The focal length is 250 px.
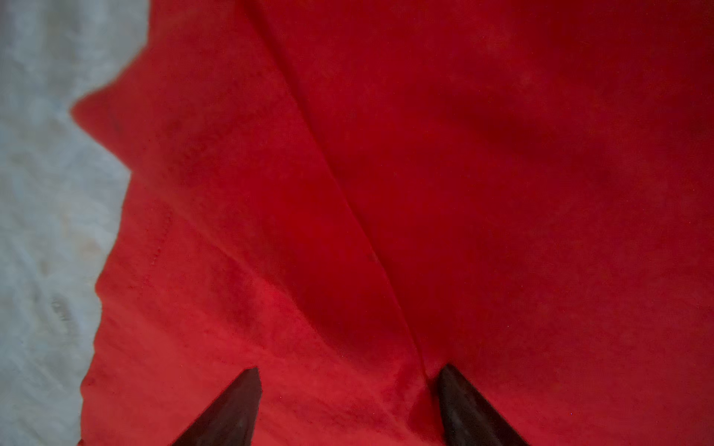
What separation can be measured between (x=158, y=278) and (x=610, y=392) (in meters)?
0.169

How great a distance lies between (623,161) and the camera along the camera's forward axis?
6.3cm

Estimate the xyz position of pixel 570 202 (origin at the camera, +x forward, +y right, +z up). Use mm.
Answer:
(68, 61, 8)

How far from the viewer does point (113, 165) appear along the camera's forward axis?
0.298ft

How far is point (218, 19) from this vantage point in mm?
68

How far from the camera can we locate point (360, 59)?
66 millimetres

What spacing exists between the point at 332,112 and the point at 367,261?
0.147 feet

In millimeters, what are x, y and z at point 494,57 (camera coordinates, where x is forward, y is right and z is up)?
(61, 36, 40)

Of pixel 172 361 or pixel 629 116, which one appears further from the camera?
pixel 172 361

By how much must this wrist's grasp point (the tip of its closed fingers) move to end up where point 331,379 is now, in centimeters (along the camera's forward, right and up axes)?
(0.5, -0.5, -0.3)

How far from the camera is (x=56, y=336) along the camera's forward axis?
0.133 m

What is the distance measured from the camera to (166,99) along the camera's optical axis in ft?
0.254

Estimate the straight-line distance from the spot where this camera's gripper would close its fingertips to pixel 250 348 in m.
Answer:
0.040

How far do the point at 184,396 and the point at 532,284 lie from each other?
0.536ft

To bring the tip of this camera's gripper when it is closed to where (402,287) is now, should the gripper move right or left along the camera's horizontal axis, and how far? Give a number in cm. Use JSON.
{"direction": "right", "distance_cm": 2.0}

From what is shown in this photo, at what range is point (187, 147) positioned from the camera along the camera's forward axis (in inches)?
3.17

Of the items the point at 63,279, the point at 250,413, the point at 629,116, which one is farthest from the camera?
the point at 63,279

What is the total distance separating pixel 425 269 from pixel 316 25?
0.072 meters

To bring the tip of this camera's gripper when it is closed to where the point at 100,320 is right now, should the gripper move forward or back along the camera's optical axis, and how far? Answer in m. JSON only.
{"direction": "forward", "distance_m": 0.028}

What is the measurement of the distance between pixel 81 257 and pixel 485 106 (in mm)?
164

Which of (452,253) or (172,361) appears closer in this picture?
(452,253)

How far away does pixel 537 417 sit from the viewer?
9.0 cm

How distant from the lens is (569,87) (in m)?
0.061

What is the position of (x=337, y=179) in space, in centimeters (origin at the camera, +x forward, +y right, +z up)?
(7.8, -0.3, 1.6)

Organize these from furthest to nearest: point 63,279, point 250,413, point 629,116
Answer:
point 63,279 → point 250,413 → point 629,116

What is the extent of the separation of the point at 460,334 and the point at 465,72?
75mm

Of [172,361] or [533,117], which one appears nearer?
[533,117]
